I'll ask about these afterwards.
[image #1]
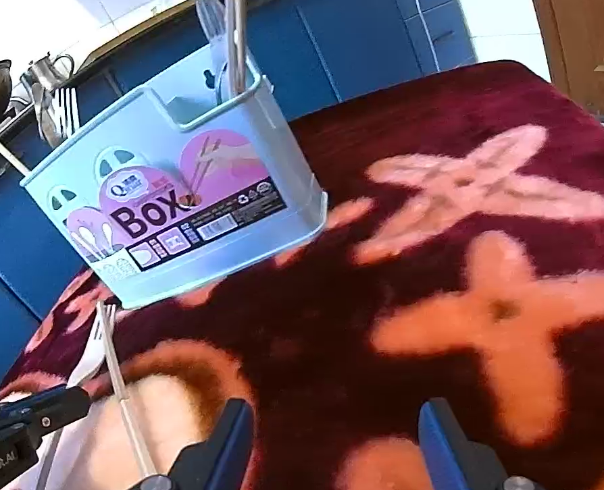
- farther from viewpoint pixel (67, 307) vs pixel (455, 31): Pixel (455, 31)
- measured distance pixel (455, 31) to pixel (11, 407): 159.0 centimetres
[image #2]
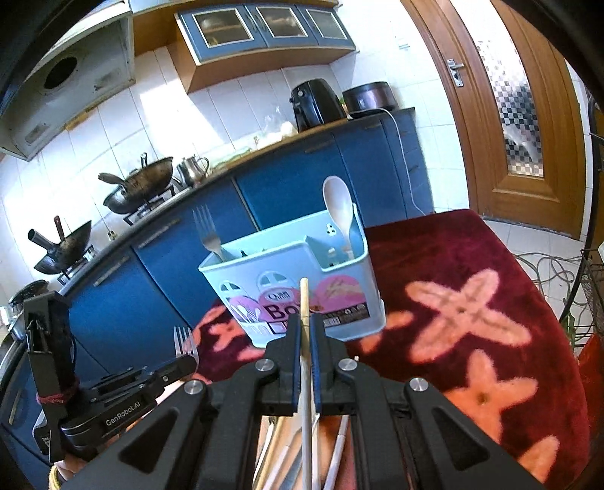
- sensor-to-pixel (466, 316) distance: 20.9 centimetres
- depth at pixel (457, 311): 22.1 centimetres
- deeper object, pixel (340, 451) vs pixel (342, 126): Pixel (342, 126)
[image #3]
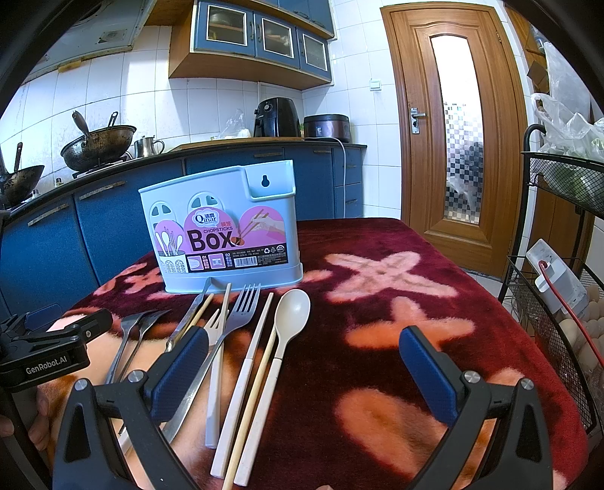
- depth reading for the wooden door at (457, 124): 98.0 centimetres
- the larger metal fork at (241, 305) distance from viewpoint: 20.5 centimetres
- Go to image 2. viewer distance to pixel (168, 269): 61.4 centimetres
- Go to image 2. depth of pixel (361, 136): 94.1 centimetres
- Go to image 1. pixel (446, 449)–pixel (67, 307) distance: 43.6 centimetres
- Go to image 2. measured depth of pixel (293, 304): 24.5 centimetres
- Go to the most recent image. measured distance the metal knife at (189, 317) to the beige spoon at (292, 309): 10.0 centimetres
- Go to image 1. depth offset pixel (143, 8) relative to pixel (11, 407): 93.4 centimetres
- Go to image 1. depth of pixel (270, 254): 28.1 centimetres
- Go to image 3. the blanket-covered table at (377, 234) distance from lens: 40.3 centimetres
